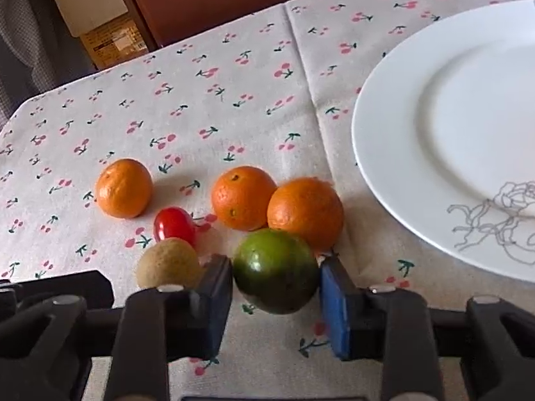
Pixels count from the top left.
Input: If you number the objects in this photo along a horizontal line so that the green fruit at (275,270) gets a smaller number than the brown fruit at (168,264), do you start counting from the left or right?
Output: right
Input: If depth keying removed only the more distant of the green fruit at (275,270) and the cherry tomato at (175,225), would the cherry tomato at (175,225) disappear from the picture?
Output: yes
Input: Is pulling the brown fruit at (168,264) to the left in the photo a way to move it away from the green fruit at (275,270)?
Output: yes
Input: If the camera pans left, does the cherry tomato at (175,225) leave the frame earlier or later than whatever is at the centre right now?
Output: later
